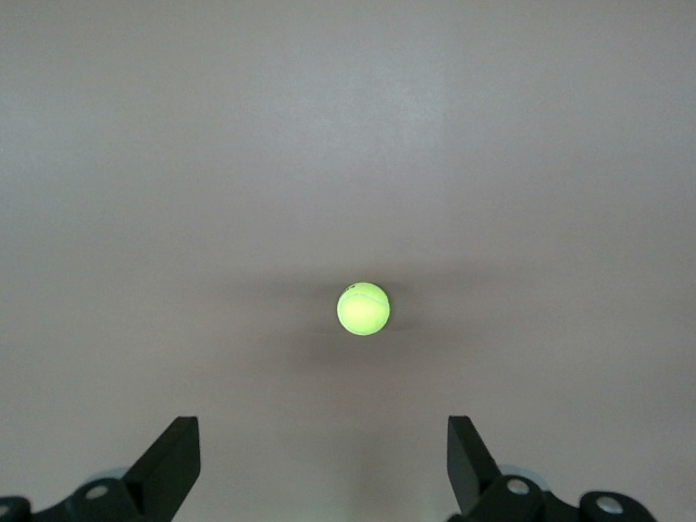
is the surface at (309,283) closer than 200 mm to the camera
no
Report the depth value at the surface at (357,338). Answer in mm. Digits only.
569
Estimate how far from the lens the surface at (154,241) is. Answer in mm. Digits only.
556
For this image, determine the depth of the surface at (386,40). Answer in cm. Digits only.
48.9
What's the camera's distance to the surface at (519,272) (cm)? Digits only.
53.8
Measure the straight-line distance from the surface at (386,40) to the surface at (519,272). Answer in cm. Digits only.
32.6
